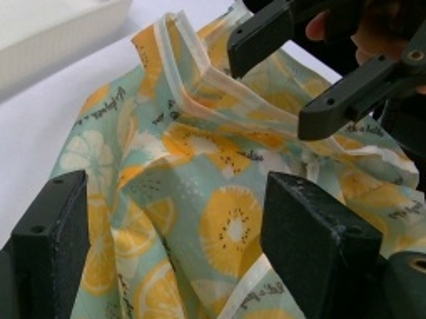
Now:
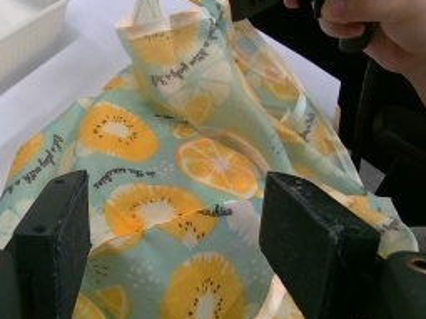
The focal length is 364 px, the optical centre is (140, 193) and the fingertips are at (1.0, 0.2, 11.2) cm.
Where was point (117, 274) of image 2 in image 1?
[169, 186]
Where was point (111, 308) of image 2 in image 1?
[158, 219]
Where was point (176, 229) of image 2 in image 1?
[218, 160]
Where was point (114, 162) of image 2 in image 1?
[169, 108]
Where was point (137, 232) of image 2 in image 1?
[188, 156]
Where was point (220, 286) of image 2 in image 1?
[248, 218]
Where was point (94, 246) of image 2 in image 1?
[151, 161]
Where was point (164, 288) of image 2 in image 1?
[206, 201]
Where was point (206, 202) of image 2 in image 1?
[243, 147]
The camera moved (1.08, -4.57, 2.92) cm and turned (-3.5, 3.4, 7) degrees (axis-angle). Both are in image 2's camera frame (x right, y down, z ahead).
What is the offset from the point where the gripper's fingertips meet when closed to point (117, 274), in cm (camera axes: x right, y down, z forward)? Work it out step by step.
Same point in image 1: (169, 186)
Lens distortion: small
Corrected for the turn = (169, 186) rotated by (3.5, -3.4, -7) degrees = (145, 162)
Shift in y = 162 - 274 = -112 px
Pixels from centre = 162 - 193 = -31 px
Depth = (focal length · move down - pixels from centre · move ahead) / shift = (364 · (-4.57) - (-31) · 2.92) / (-112) = (-1663.48 - (-90.52)) / (-112) = -1572.96 / (-112) = 14.0 cm
Right of the camera = (x - centre x) · depth / focal length = (117 - 140) · 14.0 / 364 = -0.9 cm
Down from the camera = (y - centre y) · depth / focal length = (274 - 193) · 14.0 / 364 = 3.1 cm
Offset = (right, down, depth) - fingertips = (-0.9, 3.1, 14.0) - (1.0, 0.2, 11.2) = (-1.9, 2.9, 2.8) cm
Would closing now pinch that exact spot? no
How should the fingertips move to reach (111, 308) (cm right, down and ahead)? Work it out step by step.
Same point in image 1: (158, 219)
Lens distortion: small
Corrected for the turn = (158, 219) rotated by (3.5, -3.4, -7) degrees = (138, 196)
Shift in y = 196 - 308 = -112 px
Pixels from centre = 196 - 193 = 3 px
Depth = (focal length · move down - pixels from centre · move ahead) / shift = (364 · (-4.57) - 3 · 2.92) / (-112) = (-1663.48 - 8.76) / (-112) = -1672.24 / (-112) = 14.9 cm
Right of the camera = (x - centre x) · depth / focal length = (111 - 140) · 14.9 / 364 = -1.2 cm
Down from the camera = (y - centre y) · depth / focal length = (308 - 193) · 14.9 / 364 = 4.7 cm
Offset = (right, down, depth) - fingertips = (-1.2, 4.7, 14.9) - (1.0, 0.2, 11.2) = (-2.2, 4.5, 3.7) cm
Would closing now pinch that exact spot? no
